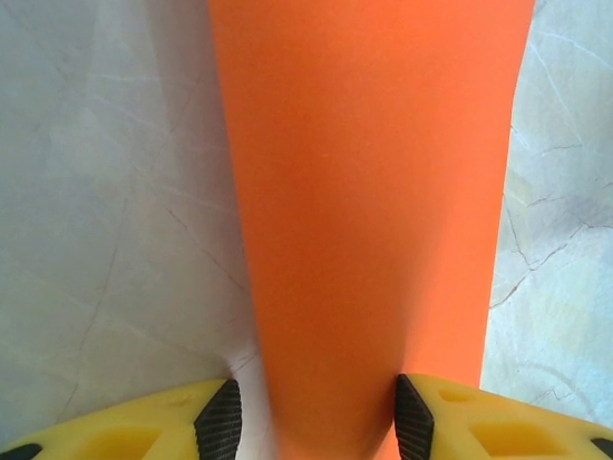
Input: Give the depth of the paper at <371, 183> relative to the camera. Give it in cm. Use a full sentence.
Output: The camera sees the paper at <371, 183> at a depth of 8.3cm.
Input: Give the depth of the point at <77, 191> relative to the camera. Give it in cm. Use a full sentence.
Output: The camera sees the point at <77, 191> at a depth of 6.3cm.
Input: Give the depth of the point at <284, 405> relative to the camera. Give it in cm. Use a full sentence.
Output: The camera sees the point at <284, 405> at a depth of 9.6cm.
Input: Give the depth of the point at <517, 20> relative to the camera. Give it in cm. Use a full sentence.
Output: The camera sees the point at <517, 20> at a depth of 9.9cm.
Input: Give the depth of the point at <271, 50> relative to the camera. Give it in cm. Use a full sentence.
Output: The camera sees the point at <271, 50> at a depth of 6.6cm.
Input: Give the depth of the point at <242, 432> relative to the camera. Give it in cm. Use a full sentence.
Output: The camera sees the point at <242, 432> at a depth of 9.7cm.
